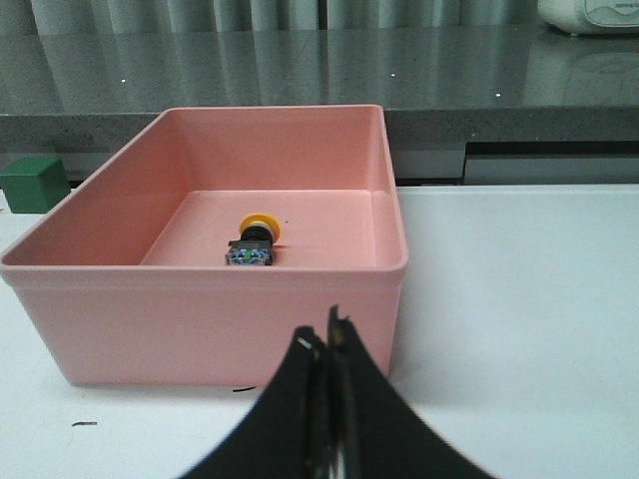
* **lateral correction for the button near (255, 239):** left 0.059 m
* **fingertips to the button near (255, 239) along approach axis:** 0.303 m
